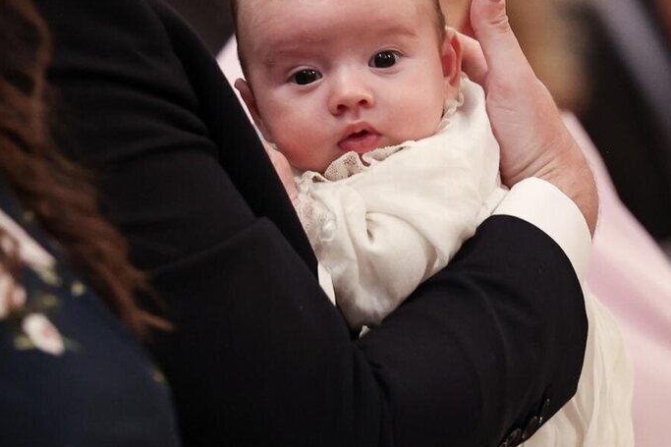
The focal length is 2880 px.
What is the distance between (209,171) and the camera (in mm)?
2414

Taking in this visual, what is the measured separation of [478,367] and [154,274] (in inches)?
14.7

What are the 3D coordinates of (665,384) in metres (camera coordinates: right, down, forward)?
(0.49, 0.24, 4.24)

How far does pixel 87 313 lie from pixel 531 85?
128 centimetres

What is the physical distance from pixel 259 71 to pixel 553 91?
1.99 metres

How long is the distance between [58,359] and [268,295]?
17.1 inches

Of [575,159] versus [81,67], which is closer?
[81,67]

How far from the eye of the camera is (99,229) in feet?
7.37

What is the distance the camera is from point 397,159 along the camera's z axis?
9.99 feet

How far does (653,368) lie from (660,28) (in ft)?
5.24

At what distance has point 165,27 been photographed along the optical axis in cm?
256

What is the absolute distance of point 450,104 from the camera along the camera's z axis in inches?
132

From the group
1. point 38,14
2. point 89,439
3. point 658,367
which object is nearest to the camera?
point 89,439

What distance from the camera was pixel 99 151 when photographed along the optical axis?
91.5 inches

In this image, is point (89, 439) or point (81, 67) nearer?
point (89, 439)

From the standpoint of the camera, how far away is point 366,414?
2.40m

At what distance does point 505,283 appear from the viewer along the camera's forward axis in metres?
2.70

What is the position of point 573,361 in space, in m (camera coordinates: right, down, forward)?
(0.24, 0.14, 2.86)

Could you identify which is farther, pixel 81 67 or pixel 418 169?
pixel 418 169

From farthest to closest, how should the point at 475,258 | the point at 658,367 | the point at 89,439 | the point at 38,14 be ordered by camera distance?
the point at 658,367
the point at 475,258
the point at 38,14
the point at 89,439

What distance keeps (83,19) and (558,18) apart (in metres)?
3.12

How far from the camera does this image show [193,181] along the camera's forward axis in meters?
2.37

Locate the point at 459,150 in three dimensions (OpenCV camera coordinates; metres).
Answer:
(0.13, -0.08, 3.07)
